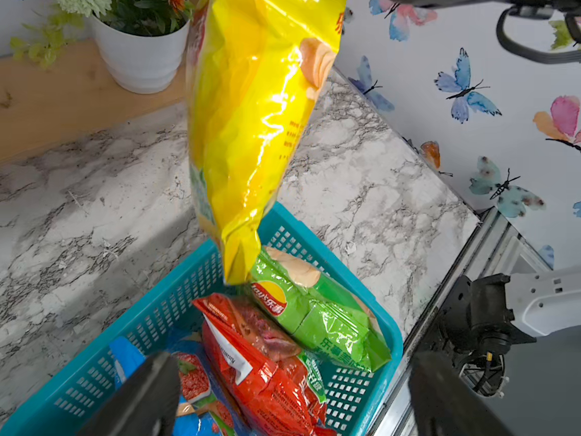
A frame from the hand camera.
[INFO] the yellow bag at <266, 26> side relative to gripper (left/right): left
[INFO] required vertical fingertip shift to the white flower pot at <141, 58>, wrist frame (millimetres; positive means up): 13
[INFO] the white flower pot at <141, 58> horizontal side vs hand: left
[INFO] tool-frame up/down offset to the yellow bag at <266, 26> (millimetres; positive means up): 73
